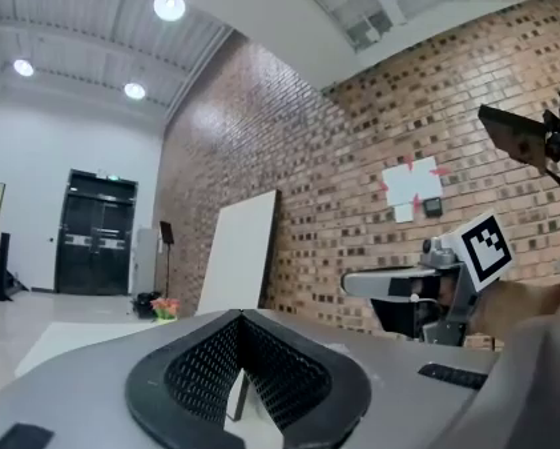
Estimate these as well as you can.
range offset point (49, 191) behind point (285, 181): 121 centimetres
point (205, 77) z distance from camera: 347 centimetres
point (198, 195) depth: 287 centimetres
point (355, 251) distance from lens: 124 centimetres
